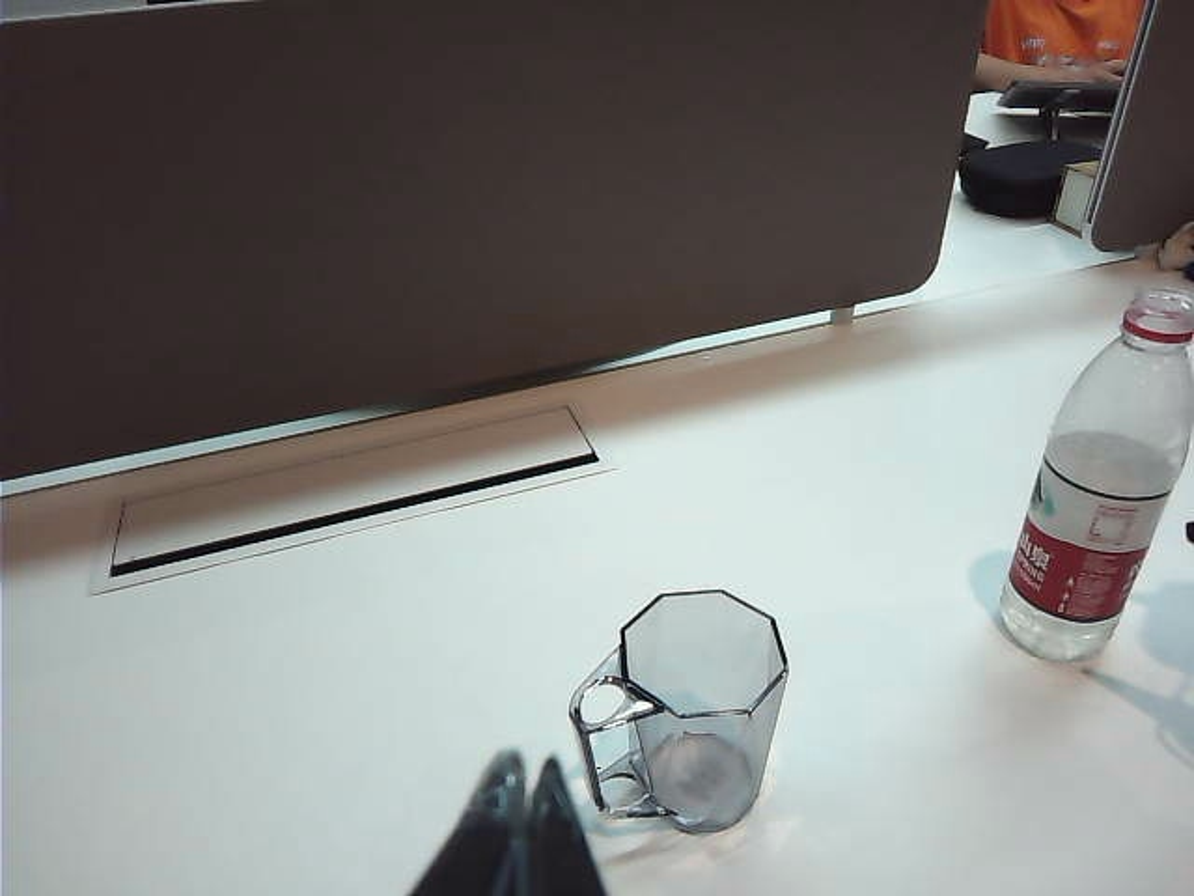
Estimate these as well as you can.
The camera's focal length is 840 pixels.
* **the smoky-grey mug at [700, 717]_width:** 9.5 centimetres
* **the dark bag at [1017, 172] distance from viewpoint:** 108.8 centimetres
* **dist the dark bag at [1017, 172] to the smoky-grey mug at [700, 717]:** 98.3 centimetres
